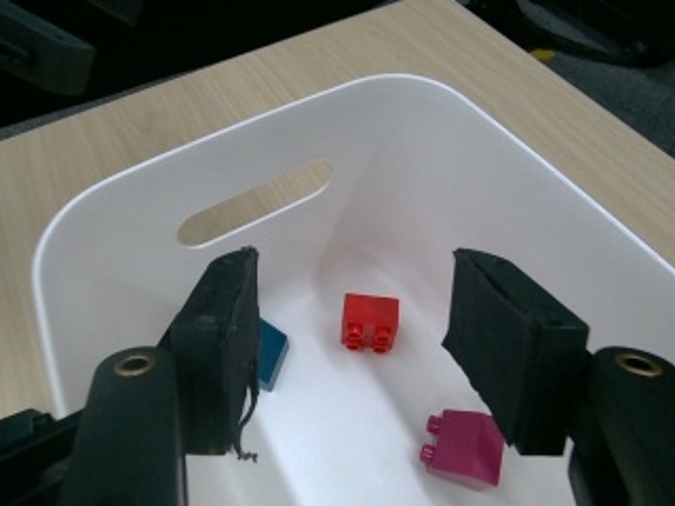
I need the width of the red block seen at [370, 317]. Probably around 3.2 centimetres.
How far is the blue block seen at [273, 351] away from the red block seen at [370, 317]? That's roughly 5.9 centimetres.
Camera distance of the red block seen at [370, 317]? 25.9 centimetres, roughly.
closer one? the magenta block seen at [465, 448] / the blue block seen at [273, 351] Should be the magenta block.
